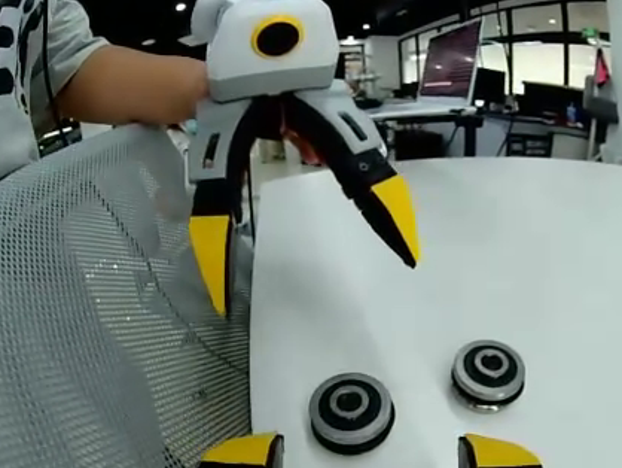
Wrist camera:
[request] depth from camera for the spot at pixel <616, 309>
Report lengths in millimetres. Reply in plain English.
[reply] The spot at pixel <616, 309> lies at roughly 168 mm from the camera.
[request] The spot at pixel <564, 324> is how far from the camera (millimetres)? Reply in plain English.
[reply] From the viewpoint of this photo, the spot at pixel <564, 324> is 171 mm away.
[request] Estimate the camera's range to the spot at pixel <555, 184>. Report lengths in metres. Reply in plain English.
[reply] Looking through the camera, the spot at pixel <555, 184> is about 0.465 m away.
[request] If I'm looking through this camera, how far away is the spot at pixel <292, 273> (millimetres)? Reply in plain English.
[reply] Measured from the camera, the spot at pixel <292, 273> is 291 mm away.
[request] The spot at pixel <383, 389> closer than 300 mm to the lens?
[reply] Yes
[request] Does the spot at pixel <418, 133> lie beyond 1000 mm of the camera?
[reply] Yes
